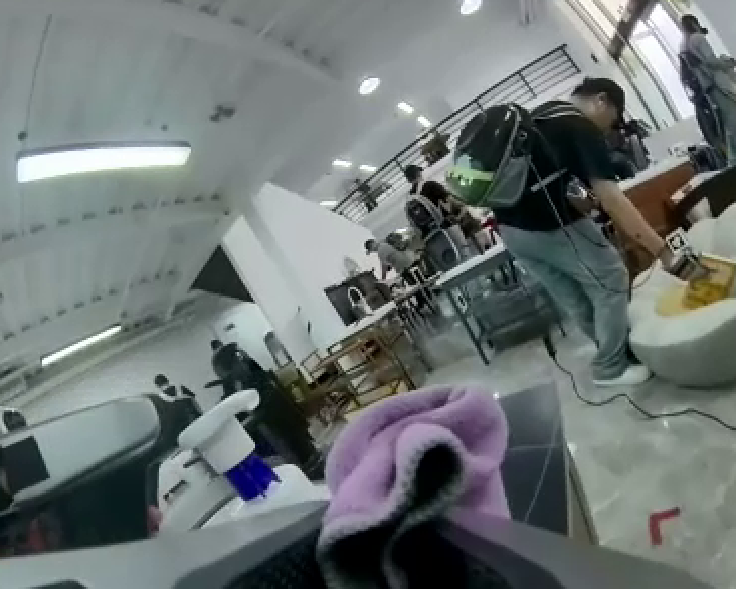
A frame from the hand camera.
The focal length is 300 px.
Query: Out of the spot at column 628, row 395 and the spot at column 570, row 507, which one is the farther away?
Result: The spot at column 628, row 395.
Query: Next: the spot at column 115, row 284 or the spot at column 179, row 254, which is closer to the camera?
Result: The spot at column 115, row 284.
Query: For this image, determine the depth of the spot at column 153, row 212.
Result: 2.79 m.
Query: How far apart are the spot at column 167, row 198 and the spot at column 628, row 395 in real space, point to point?
Result: 4.00 m.
Query: Can you tell how far the spot at column 642, row 262 is from the camera?
Result: 1.66 m.
Query: Tell me the distance from the viewpoint to the spot at column 167, row 198.
Result: 2.87 m.
Query: I'd like to know the distance between the spot at column 642, row 262 and the spot at column 570, row 507.
Result: 2.33 m.
